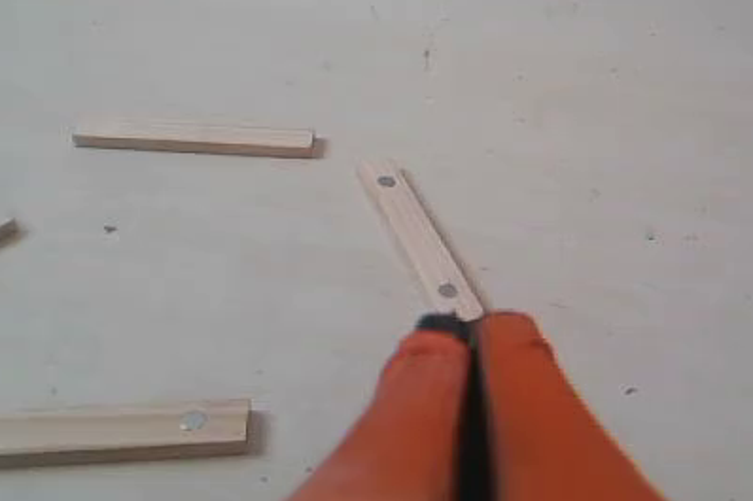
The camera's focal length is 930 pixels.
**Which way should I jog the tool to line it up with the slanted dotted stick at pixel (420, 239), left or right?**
left

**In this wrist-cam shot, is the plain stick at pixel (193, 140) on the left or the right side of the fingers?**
left

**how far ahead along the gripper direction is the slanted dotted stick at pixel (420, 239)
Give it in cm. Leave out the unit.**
26

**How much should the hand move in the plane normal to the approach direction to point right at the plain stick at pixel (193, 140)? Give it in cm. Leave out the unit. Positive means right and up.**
-13, -9

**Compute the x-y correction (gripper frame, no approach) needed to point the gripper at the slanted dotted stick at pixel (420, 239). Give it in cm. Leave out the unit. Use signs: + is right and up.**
-2, -11

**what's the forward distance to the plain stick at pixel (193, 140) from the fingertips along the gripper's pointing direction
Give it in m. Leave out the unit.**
0.32

